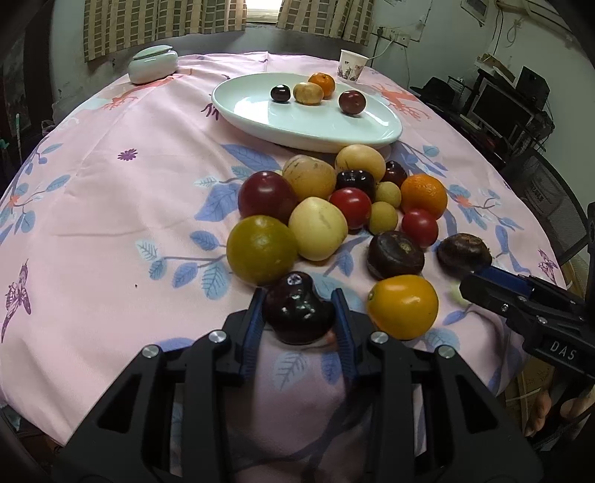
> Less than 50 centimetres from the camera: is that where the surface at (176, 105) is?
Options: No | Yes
Yes
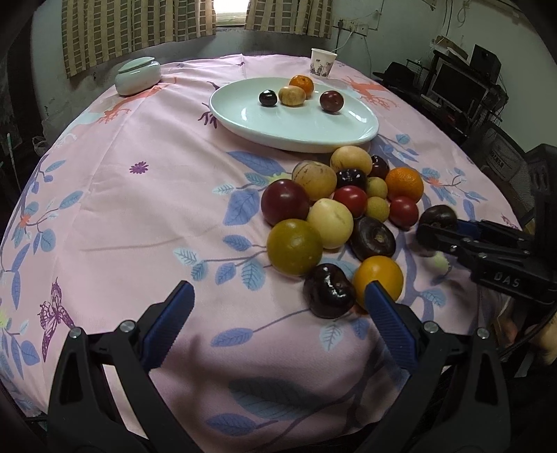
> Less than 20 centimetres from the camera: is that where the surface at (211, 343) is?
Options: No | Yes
Yes
